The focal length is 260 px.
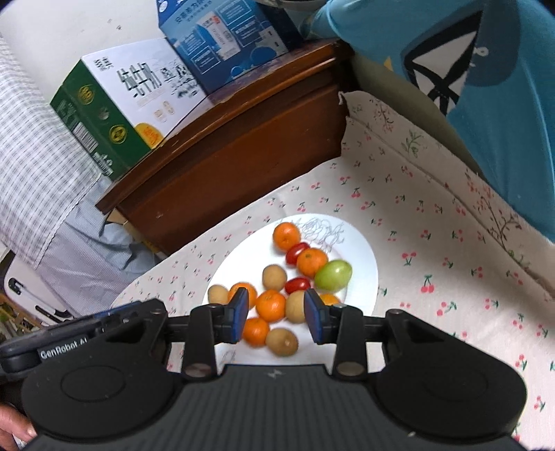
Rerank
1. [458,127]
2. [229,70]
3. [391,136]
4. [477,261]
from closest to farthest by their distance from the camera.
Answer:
[458,127] → [477,261] → [391,136] → [229,70]

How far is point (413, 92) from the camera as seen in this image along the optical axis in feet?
0.577

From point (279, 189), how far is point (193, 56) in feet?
1.302

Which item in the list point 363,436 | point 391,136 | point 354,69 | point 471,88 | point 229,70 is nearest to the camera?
point 363,436

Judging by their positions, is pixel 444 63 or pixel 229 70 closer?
pixel 444 63

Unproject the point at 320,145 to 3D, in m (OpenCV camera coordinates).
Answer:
(0.068, -0.133, 0.370)

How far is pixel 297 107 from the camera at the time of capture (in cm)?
32.8

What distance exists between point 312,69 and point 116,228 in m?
0.601

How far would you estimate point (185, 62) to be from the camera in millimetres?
488

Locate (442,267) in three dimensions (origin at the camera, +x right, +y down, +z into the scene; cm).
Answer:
(14.8, 3.0, 19.3)

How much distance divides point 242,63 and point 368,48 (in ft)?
1.161

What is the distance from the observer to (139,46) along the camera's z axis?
35.0 centimetres

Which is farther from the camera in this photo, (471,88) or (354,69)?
(354,69)

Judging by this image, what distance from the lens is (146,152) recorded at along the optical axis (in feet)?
1.117

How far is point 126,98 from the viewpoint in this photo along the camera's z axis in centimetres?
30.5

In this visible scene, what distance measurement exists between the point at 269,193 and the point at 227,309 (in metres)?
0.311

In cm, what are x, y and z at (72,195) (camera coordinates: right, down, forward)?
(-53.5, -10.1, 52.2)

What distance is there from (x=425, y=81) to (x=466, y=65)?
0.055 meters

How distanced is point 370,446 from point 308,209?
0.316 meters

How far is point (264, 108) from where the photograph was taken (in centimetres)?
32.7

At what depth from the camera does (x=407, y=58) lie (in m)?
0.149

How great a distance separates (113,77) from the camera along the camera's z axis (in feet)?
0.928
